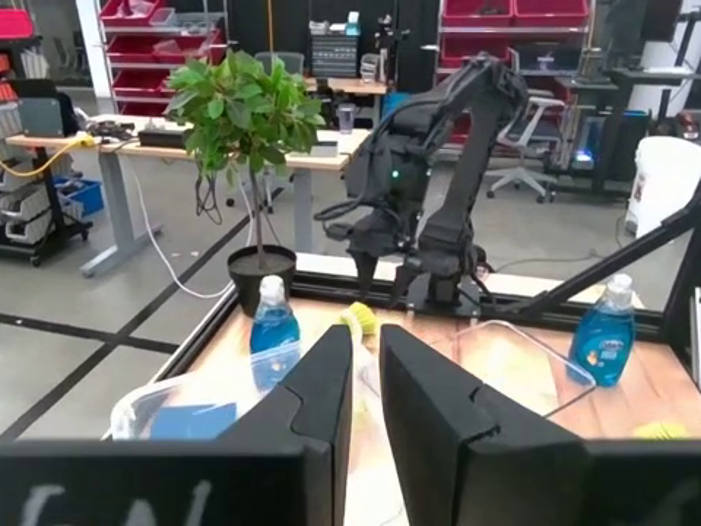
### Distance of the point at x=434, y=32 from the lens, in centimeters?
approx. 427.4 cm

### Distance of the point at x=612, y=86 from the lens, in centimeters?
approx. 360.8 cm

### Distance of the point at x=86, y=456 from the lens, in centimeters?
approx. 3.3 cm

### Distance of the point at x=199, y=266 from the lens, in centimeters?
approx. 281.7 cm

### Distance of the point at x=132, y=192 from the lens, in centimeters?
approx. 310.4 cm

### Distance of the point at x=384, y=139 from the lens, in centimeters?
approx. 56.9 cm

